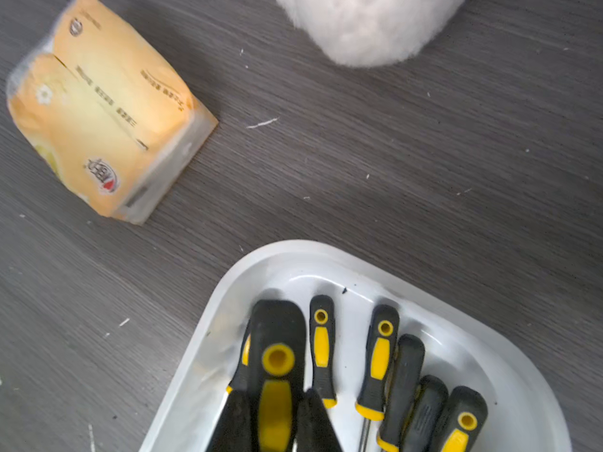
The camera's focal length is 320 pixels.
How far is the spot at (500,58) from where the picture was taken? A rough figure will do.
Approx. 8 in
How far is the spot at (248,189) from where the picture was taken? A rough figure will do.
Approx. 9 in
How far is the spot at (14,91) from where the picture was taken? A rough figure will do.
Approx. 9 in
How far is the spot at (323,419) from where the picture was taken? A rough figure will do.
Approx. 3 in
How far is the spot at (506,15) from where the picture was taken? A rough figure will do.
Approx. 8 in
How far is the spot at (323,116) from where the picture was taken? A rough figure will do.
Approx. 9 in
